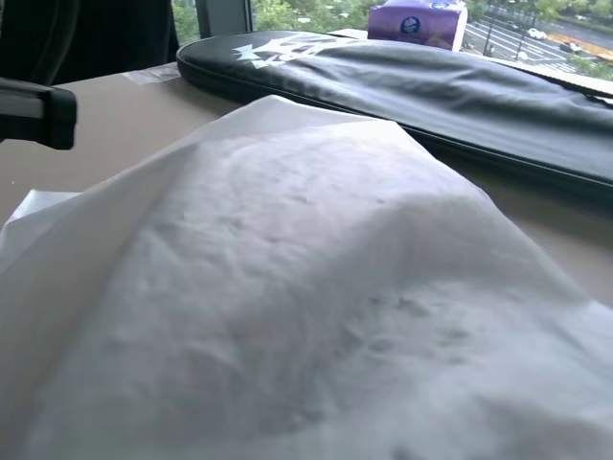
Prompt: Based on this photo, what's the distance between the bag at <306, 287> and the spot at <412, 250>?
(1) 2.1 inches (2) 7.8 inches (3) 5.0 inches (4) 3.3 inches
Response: 1

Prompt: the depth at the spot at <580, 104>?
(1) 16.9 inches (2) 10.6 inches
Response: 2

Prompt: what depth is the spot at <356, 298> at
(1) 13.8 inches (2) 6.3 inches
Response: 2

